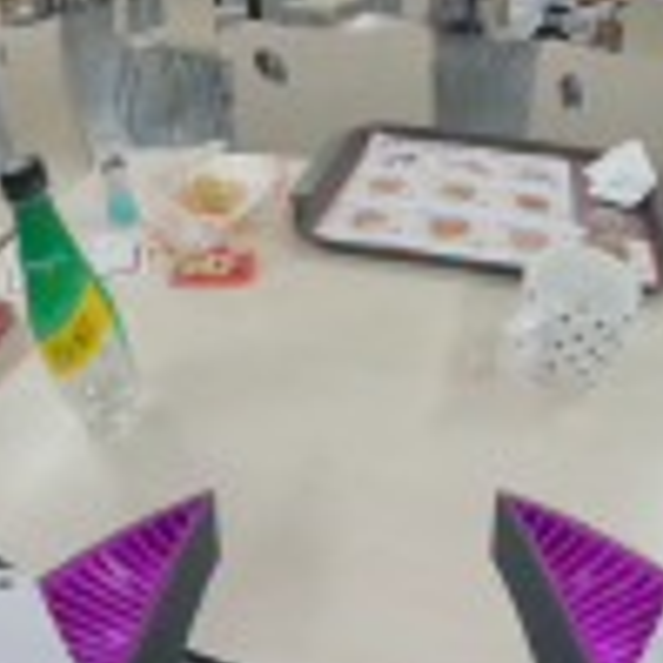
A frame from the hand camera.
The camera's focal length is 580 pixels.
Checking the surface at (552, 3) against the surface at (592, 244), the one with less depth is the surface at (592, 244).
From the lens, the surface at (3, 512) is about 368 millimeters away.
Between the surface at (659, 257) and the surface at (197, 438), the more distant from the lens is the surface at (659, 257).
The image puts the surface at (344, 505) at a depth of 376 millimeters.
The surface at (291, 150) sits 979 millimeters from the camera.
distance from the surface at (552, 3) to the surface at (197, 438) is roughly 2521 millimeters
